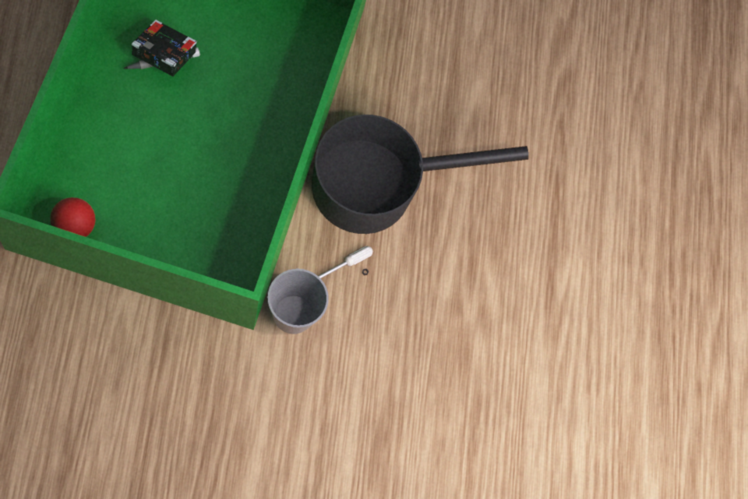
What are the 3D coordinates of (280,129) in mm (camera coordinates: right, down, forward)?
(-154, -198, 1867)

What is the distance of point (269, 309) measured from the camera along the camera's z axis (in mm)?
1773

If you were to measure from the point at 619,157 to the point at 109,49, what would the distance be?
2.870 ft

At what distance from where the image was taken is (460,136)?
6.275ft

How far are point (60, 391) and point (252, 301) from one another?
33.3cm

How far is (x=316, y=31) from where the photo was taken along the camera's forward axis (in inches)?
76.06

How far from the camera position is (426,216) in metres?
1.859

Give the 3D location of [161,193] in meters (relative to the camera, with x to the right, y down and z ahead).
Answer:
(-0.337, -0.088, 1.804)

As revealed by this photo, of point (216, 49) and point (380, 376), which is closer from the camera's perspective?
point (380, 376)

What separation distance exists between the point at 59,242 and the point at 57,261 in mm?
108

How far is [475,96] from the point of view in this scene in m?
1.940

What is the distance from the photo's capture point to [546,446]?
1.768m

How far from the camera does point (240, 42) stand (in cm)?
190.5

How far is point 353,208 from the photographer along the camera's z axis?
1841 millimetres

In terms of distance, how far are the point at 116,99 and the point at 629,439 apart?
3.226ft

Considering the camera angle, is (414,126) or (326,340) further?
(414,126)

